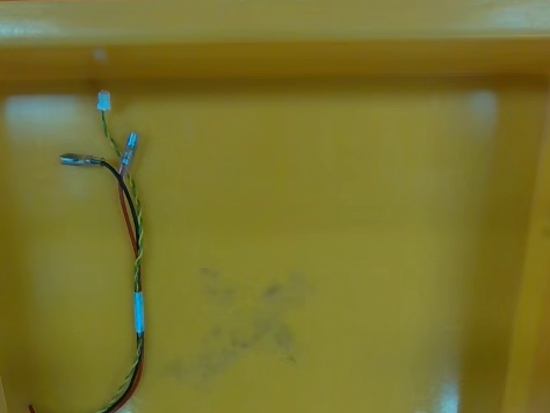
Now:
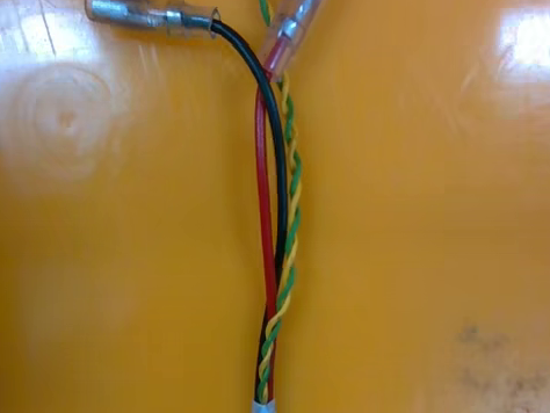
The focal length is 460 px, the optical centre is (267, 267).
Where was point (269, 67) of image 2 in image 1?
[121, 173]
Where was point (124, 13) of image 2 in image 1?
[72, 161]
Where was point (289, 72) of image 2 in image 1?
[130, 177]
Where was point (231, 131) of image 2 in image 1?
[111, 197]
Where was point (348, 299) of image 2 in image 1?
[159, 258]
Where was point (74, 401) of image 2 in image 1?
[57, 298]
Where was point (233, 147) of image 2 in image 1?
[112, 203]
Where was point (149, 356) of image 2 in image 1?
[85, 280]
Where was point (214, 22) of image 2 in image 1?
[101, 162]
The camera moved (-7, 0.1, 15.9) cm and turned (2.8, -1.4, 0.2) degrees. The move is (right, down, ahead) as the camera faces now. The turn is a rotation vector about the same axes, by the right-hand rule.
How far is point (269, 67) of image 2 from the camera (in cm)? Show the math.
In image 1: (121, 173)
Lens distortion: small
Corrected for the turn = (121, 173) rotated by (-2.8, 1.4, -0.2) degrees = (134, 197)
Shift in x = 134 - 269 = -135 px
Pixels from centre = 134 - 267 = -133 px
Depth = (focal length × move right - pixels from centre × move ahead) / shift = (460 × (-7) - (-133) × 15.9) / (-135) = (-3220 - (-2114.7)) / (-135) = -1105.3 / (-135) = 8.2 cm
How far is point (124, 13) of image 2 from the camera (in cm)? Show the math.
In image 1: (72, 161)
Lens distortion: small
Corrected for the turn = (72, 161) rotated by (-2.8, 1.4, -0.2) degrees = (87, 186)
Shift in y = 186 - 13 = 173 px
Pixels from centre = 186 - 267 = -81 px
Depth = (focal length × move down - pixels from centre × move ahead) / shift = (460 × 0.1 - (-81) × 15.9) / 173 = (46 - (-1287.9)) / 173 = 1333.9 / 173 = 7.7 cm
